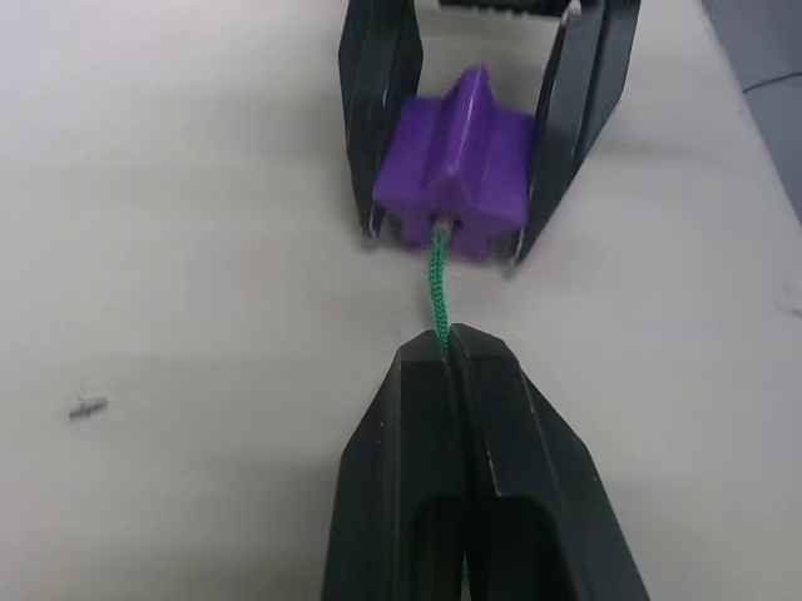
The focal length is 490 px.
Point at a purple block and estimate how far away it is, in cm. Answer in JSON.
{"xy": [458, 155], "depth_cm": 10.3}
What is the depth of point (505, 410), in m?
0.07
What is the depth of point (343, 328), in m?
0.11
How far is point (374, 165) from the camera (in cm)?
11.3
